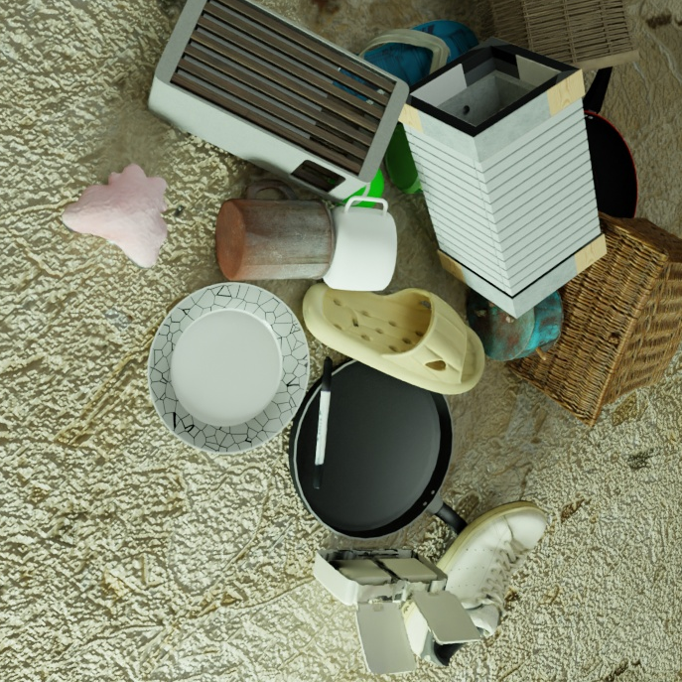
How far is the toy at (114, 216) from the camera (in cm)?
91.7
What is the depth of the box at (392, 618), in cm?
105.8
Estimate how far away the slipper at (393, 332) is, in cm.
108.0
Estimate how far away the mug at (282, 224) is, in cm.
99.4
